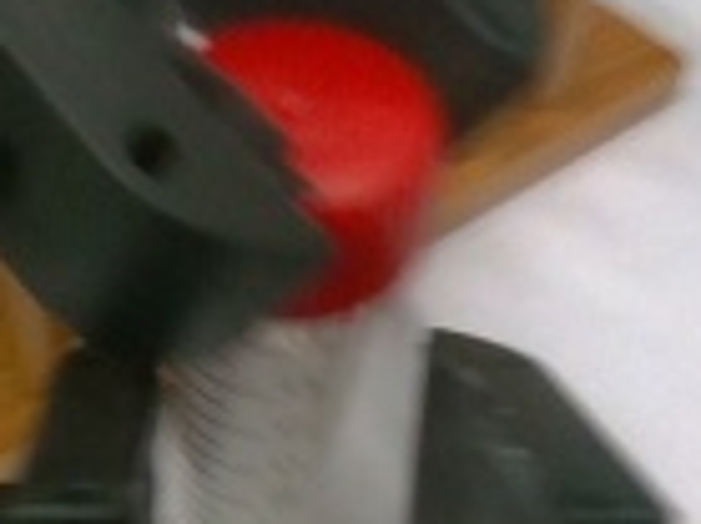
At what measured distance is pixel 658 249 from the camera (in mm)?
288

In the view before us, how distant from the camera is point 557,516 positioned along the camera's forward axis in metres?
0.070

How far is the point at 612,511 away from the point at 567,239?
22.3 centimetres

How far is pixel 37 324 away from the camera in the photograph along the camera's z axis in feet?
0.692

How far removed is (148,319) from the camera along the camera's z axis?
66mm

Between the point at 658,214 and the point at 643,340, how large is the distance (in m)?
0.042

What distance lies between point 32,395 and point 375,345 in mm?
82

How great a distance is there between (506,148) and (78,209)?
233mm

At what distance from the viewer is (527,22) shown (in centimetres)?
8.0

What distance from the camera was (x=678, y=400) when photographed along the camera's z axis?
257 mm

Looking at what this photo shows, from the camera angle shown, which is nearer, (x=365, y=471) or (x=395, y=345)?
(x=365, y=471)

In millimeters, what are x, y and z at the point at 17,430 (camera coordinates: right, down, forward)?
(-70, 35, 222)

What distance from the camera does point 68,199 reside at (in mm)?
62

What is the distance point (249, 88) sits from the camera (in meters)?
0.082

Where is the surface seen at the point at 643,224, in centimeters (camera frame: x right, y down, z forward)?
(7.2, -0.9, 29.4)

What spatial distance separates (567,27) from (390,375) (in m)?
0.094

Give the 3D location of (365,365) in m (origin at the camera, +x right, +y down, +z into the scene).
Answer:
(0.003, 0.024, 0.259)

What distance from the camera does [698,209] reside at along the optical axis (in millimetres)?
298
